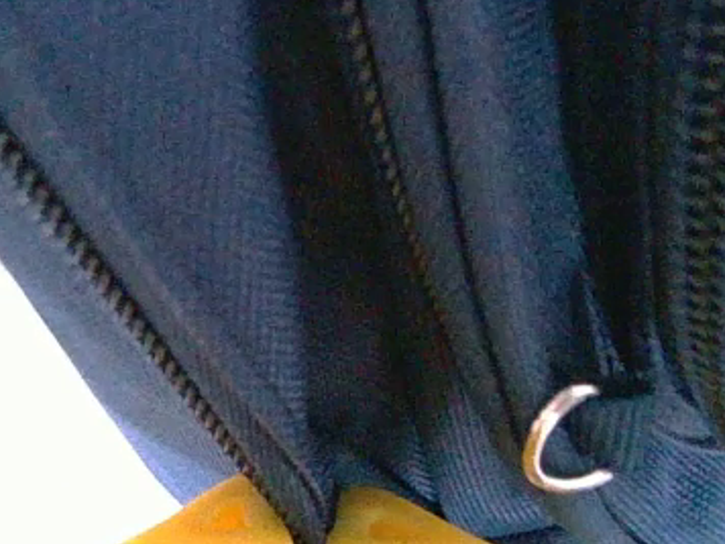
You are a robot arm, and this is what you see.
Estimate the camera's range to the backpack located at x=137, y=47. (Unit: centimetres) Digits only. 5.9
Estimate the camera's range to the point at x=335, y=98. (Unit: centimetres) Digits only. 7.0
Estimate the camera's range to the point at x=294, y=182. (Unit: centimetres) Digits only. 7.2
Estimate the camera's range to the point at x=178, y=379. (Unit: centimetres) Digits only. 7.2
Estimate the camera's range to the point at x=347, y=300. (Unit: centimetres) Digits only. 8.1
